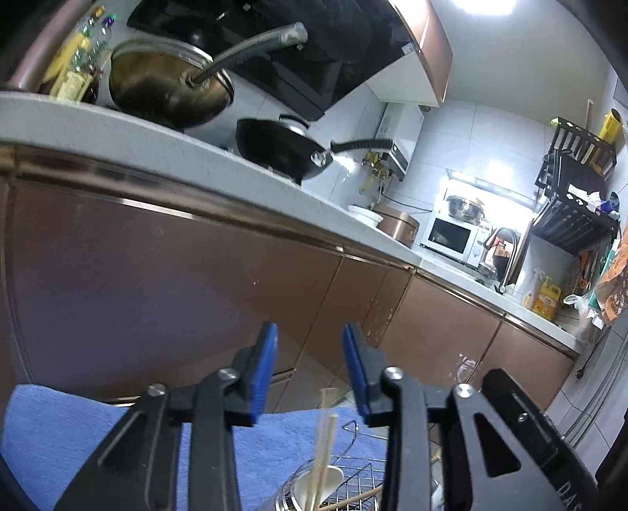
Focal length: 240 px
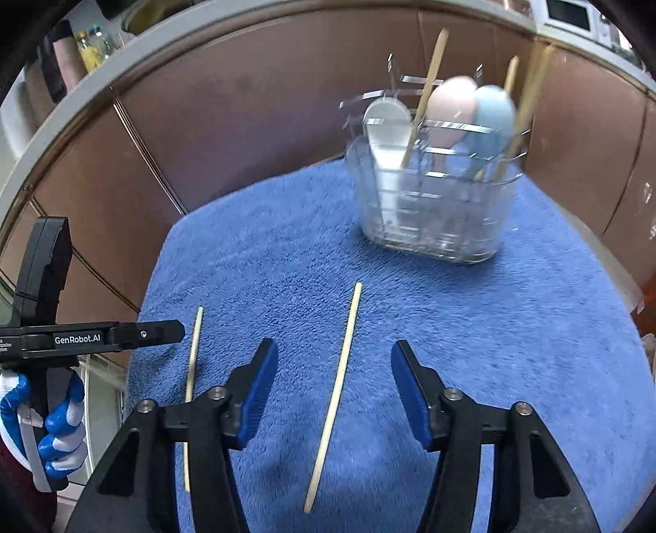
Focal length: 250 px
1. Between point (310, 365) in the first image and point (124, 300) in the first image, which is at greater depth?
Point (310, 365) in the first image
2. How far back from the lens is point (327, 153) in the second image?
About 0.451 m
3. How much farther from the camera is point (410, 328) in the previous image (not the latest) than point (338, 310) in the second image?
0.734 m
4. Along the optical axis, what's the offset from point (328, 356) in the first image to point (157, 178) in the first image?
About -0.477 m
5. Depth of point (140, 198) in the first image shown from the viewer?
About 0.195 m
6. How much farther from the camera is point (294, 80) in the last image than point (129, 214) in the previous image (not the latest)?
0.127 m
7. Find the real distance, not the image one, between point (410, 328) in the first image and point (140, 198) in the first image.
About 1.032 m
